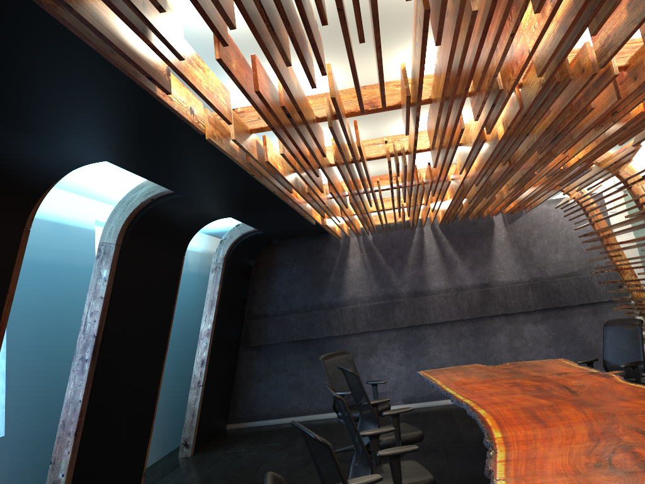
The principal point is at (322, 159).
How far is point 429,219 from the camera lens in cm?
978

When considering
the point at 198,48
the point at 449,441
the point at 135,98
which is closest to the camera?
the point at 135,98

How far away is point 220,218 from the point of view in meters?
6.89

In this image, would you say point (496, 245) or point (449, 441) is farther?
point (496, 245)

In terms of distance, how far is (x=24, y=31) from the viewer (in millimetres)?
2237

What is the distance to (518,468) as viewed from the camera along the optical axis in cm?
307

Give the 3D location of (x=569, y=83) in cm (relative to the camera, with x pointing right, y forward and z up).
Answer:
(162, 363, 50)

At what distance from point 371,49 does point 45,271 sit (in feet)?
14.6

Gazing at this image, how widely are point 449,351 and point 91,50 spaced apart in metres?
8.38

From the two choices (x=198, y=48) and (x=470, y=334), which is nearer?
(x=198, y=48)

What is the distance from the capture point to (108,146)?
371 centimetres

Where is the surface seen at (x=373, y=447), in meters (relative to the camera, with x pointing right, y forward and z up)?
(0.40, 4.39, -2.29)

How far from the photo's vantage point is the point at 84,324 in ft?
16.9

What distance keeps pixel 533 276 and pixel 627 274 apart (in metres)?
1.87

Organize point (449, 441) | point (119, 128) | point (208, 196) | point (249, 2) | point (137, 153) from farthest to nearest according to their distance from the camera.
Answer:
1. point (449, 441)
2. point (208, 196)
3. point (137, 153)
4. point (119, 128)
5. point (249, 2)

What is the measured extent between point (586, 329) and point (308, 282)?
467 centimetres

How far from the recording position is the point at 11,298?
156 inches

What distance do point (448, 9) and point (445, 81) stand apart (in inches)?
22.8

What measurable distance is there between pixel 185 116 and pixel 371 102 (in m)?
1.36

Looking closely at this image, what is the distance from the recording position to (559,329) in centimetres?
912

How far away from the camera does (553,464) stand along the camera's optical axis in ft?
10.0

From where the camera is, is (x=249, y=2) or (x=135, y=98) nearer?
(x=249, y=2)

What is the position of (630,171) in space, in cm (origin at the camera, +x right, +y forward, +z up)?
(356, 639, -15)
